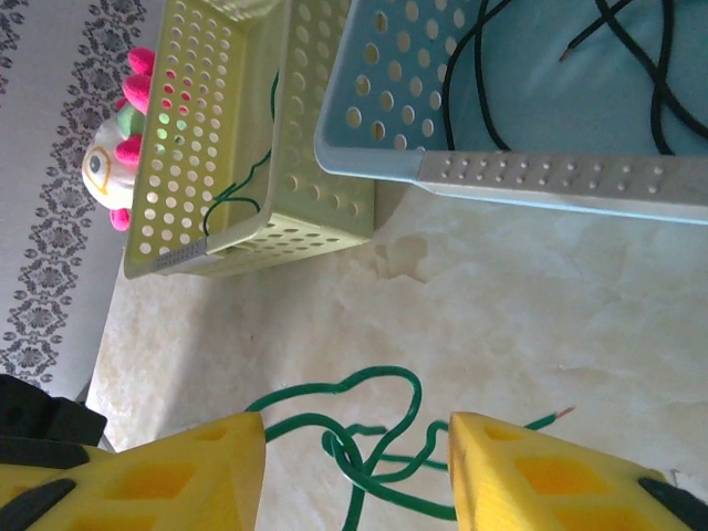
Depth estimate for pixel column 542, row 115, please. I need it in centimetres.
approximately 20.2 cm
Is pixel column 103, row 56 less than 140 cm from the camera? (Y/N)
Y
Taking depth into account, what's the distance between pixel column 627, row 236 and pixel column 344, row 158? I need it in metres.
approximately 0.117 m
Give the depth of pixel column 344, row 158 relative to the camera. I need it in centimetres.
approximately 17.2 cm
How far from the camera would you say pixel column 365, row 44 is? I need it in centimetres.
approximately 19.1 cm
